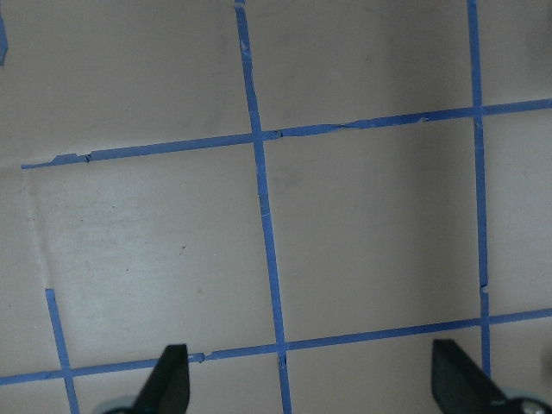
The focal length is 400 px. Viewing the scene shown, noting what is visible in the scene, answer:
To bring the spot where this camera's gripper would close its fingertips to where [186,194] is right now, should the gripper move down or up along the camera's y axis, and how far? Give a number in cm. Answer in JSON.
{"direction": "up", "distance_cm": 7.1}

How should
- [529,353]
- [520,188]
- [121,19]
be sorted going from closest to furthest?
[121,19] < [520,188] < [529,353]

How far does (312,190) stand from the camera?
17.27 inches

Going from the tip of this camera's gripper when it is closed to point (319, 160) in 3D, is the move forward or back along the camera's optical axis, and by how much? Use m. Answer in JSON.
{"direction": "forward", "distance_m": 0.274}

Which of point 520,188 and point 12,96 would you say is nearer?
point 12,96

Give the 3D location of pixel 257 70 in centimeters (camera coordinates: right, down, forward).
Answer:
(-2.1, -14.2, 41.8)

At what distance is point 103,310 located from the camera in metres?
0.45

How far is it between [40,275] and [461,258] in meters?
0.47

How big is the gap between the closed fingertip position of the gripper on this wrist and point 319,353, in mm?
329

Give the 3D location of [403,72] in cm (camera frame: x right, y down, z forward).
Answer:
(13.2, -14.2, 42.3)

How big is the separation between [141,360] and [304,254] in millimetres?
223

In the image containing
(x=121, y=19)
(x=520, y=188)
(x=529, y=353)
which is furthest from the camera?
(x=529, y=353)

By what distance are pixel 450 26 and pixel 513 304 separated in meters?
0.32

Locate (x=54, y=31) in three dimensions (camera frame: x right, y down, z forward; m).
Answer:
(-0.227, -0.178, 0.405)

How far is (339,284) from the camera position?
1.494 feet

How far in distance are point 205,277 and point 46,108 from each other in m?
0.24

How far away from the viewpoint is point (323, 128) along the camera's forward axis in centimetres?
42.9

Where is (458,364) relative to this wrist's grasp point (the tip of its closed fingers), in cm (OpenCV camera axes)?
(4.5, -0.8, -3.5)

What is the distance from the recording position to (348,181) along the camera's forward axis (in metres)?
0.44

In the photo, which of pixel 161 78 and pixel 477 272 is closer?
pixel 161 78

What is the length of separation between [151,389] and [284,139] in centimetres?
34.1

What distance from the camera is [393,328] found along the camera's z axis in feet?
1.53

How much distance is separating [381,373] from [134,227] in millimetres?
331

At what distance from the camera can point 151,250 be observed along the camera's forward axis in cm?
44.2

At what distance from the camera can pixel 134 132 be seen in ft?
1.39

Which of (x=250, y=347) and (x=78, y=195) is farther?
(x=250, y=347)

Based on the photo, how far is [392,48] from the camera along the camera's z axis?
41.9 cm
